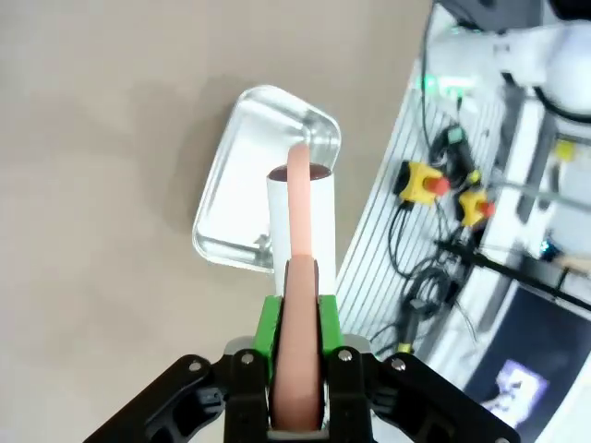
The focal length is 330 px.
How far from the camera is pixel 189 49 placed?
0.309 metres

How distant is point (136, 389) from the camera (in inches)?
15.46

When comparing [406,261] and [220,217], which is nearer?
[220,217]

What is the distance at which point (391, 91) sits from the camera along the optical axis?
44.5cm

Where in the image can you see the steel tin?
(263, 176)

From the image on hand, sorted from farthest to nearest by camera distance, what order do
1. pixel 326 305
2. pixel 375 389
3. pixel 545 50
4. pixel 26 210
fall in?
pixel 545 50 > pixel 26 210 > pixel 326 305 > pixel 375 389

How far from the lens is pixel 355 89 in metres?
0.415

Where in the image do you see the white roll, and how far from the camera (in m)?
[322, 221], 0.199 m

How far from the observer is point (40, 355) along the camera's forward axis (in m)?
0.316

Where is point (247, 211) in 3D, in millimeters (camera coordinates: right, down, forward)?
(-56, -18, 396)

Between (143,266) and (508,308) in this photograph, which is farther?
(508,308)

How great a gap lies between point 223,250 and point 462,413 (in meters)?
0.314

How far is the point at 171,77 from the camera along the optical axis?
31.0 cm

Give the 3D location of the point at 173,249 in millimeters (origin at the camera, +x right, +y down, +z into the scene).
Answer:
(-140, 27, 368)

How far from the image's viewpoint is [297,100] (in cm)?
32.3

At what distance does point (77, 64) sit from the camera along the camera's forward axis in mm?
258

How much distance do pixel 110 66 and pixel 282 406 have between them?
337mm

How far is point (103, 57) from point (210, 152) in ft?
0.521

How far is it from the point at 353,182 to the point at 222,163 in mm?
187
